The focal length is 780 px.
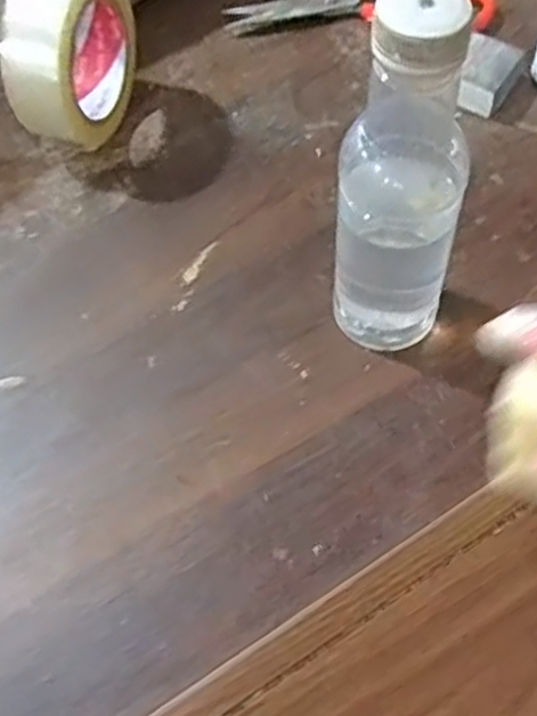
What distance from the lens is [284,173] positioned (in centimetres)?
55.5

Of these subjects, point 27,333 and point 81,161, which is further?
point 81,161

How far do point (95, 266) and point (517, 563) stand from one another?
0.33 m

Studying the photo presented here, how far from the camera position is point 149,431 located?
45.8cm

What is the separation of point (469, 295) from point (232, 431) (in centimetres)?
17.7

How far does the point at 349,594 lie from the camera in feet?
1.15

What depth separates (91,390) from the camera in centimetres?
47.3

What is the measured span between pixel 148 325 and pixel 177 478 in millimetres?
107

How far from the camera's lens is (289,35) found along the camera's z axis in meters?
0.63

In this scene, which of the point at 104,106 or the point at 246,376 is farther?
the point at 104,106

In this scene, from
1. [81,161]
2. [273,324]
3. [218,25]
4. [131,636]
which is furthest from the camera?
[218,25]

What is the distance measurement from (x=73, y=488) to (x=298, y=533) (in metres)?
0.13

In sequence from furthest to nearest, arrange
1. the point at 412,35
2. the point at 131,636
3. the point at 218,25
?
the point at 218,25
the point at 131,636
the point at 412,35

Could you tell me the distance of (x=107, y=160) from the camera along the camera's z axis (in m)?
0.57

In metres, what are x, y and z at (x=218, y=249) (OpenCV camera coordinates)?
(-0.033, -0.071, 0.528)

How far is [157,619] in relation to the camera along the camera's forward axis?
15.72 inches

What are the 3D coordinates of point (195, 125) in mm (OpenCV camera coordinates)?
(-52, -166, 583)

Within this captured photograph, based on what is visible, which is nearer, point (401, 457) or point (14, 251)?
point (401, 457)

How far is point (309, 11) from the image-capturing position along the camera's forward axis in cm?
63.2

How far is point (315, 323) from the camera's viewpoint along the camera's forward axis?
0.49 m

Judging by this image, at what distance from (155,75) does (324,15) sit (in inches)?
5.59

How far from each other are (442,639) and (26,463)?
25.7 centimetres

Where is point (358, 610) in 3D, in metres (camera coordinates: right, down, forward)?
(0.041, 0.115, 0.343)
